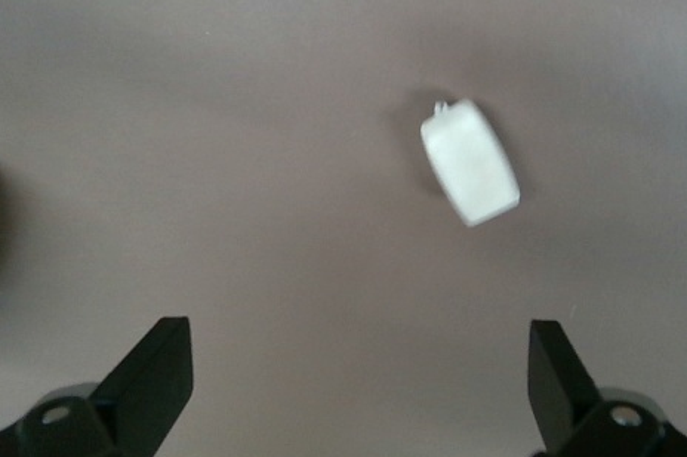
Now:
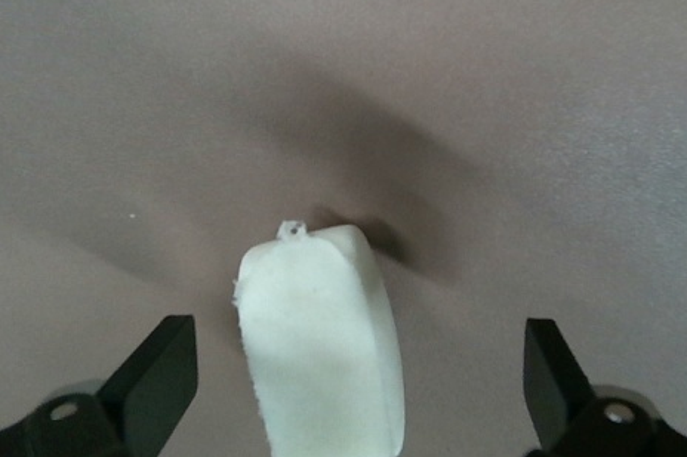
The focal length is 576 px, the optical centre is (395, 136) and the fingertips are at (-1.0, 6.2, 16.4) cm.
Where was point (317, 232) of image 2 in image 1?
[453, 105]
